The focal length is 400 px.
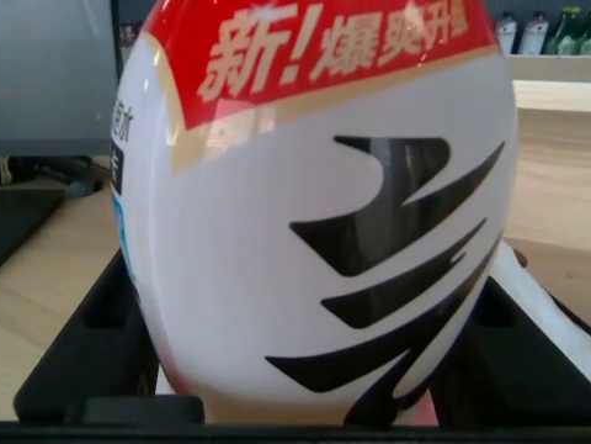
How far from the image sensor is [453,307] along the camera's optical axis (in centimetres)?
7.2

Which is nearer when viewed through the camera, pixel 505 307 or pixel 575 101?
pixel 505 307

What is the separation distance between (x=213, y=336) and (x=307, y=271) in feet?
0.065

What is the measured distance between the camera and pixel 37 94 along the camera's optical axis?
347 millimetres

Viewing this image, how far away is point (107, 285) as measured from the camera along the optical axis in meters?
0.086

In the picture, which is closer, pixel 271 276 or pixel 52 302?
pixel 271 276

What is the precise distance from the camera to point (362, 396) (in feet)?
0.243

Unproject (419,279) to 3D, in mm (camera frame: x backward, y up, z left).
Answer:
(-66, -9, -19)

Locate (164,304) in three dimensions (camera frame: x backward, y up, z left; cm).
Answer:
(-6.6, -1.4, 2.2)

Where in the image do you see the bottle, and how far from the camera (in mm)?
(325, 211), 58 mm

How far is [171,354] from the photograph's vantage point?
72mm

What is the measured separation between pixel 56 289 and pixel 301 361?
0.362 meters

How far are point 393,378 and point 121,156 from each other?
0.061 m

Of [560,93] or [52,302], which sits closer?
[560,93]

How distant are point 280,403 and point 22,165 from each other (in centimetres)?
59.8

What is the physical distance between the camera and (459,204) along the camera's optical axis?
64 millimetres

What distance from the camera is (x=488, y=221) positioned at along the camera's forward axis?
2.67 inches

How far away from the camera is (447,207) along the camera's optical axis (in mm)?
63
